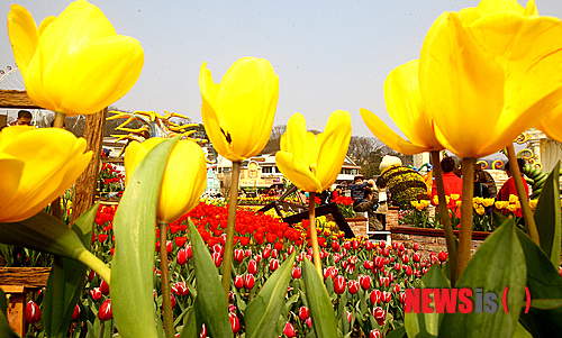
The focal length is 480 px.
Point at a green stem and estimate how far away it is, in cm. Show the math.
Location: (230, 229)
Edge pixels: (226, 302), (236, 161)
Size in pixels = sqrt((236 - 226)^2 + (302 - 161)^2) = 141 px
Actual size ≈ 8.6 cm
Distance from the camera = focal length * actual size / size in pixels = 480 * 8.6 / 141 = 29.3 cm
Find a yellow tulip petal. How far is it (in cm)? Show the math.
Location: (460, 85)
Edge pixels: (443, 15), (477, 157)
Size in pixels = sqrt((477 - 443)^2 + (157 - 15)^2) = 146 px
Actual size ≈ 6.8 cm
Distance from the camera = focal length * actual size / size in pixels = 480 * 6.8 / 146 = 22.4 cm
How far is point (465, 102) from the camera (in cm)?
22.3
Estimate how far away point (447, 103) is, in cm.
22.5
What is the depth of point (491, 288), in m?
0.220
